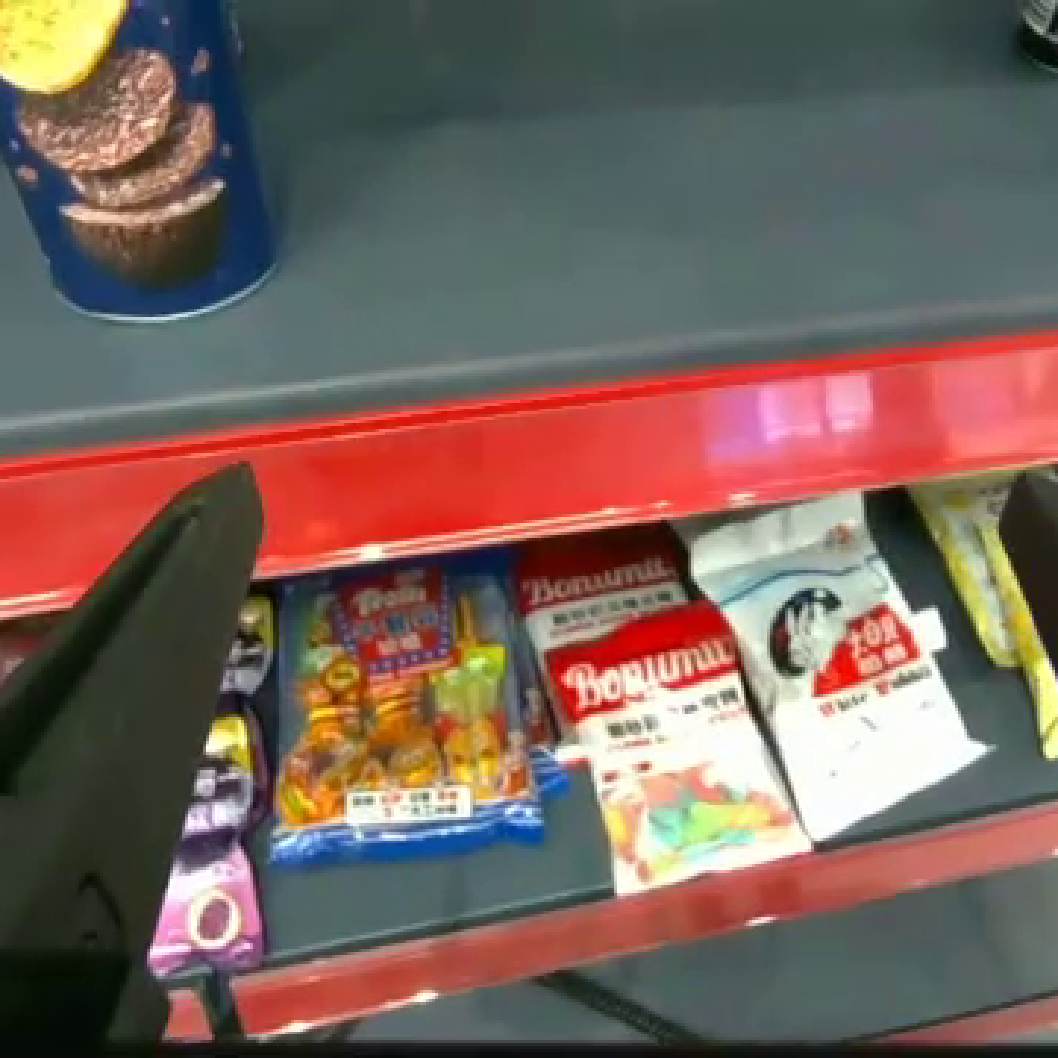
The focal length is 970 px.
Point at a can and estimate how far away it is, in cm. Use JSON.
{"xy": [101, 77], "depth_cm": 21.4}
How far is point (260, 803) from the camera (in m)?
0.59
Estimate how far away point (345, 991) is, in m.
0.56
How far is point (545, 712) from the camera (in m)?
0.64
